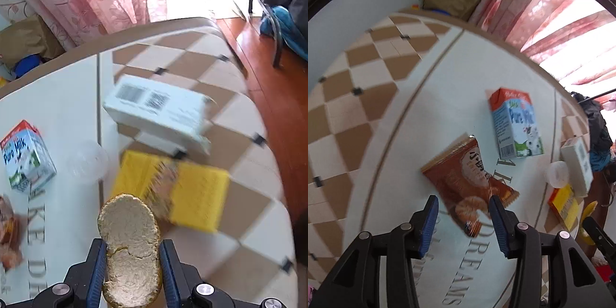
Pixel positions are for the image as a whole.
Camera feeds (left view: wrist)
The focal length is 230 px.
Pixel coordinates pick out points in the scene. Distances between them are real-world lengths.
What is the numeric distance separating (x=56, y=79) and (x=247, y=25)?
97.2 centimetres

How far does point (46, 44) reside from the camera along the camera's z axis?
856mm

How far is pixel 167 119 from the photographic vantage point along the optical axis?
0.654ft

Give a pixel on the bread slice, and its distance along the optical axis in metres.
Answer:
(129,250), 0.113 metres

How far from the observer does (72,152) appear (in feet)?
0.828

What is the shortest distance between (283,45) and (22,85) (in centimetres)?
98.9

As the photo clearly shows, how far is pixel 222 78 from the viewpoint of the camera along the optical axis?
24.7 centimetres

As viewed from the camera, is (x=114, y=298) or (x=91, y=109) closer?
(x=114, y=298)

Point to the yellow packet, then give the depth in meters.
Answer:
[171, 193], 0.194 meters

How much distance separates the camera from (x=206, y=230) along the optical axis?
174 mm

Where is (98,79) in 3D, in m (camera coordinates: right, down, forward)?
(-0.072, -0.102, 0.294)

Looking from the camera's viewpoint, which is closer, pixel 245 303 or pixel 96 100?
pixel 245 303

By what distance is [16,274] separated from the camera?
0.666 feet

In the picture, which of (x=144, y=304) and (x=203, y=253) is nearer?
(x=144, y=304)

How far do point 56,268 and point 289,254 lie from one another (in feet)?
0.743

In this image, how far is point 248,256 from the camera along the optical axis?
0.167 metres

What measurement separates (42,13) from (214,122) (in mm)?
875

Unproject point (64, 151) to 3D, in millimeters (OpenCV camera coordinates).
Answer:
(-105, -4, 256)

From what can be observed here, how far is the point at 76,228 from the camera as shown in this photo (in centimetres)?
21.2
